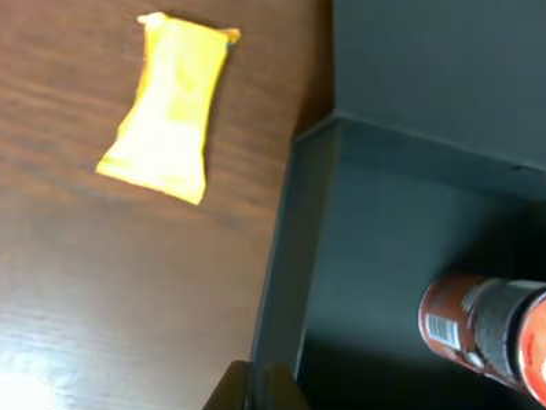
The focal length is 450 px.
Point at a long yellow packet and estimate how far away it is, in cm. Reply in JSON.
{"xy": [153, 157], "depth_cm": 27.4}
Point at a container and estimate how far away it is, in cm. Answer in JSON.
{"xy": [535, 333], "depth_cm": 23.7}
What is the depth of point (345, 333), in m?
0.323
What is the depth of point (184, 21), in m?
0.300
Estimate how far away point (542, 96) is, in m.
0.294
